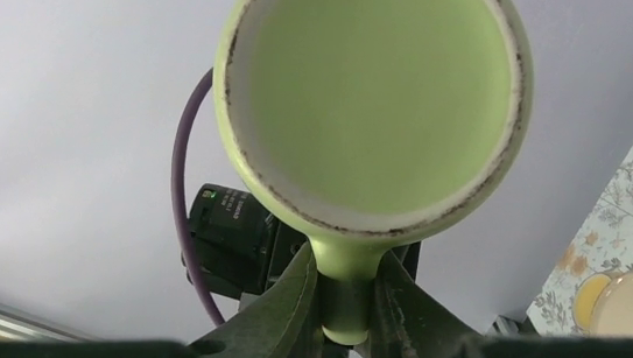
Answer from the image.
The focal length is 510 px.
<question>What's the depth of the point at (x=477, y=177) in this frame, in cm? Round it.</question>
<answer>About 9 centimeters</answer>
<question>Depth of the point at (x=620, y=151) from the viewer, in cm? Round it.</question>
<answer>About 67 centimeters</answer>
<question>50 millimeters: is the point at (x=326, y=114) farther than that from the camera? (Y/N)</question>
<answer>Y</answer>
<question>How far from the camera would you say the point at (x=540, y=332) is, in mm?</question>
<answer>About 647 millimeters</answer>
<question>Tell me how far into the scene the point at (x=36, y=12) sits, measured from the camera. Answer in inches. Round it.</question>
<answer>About 26 inches</answer>
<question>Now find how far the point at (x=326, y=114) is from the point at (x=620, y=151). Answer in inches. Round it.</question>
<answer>About 28 inches</answer>
